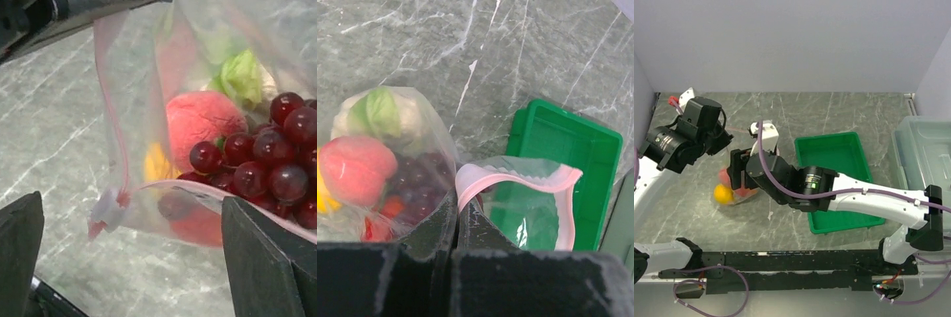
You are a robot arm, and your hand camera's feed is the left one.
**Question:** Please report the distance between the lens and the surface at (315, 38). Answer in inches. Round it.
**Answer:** 18 in

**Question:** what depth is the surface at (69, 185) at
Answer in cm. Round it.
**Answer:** 51 cm

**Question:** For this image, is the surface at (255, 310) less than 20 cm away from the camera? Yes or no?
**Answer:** yes

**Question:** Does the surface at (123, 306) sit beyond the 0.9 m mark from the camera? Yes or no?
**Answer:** no

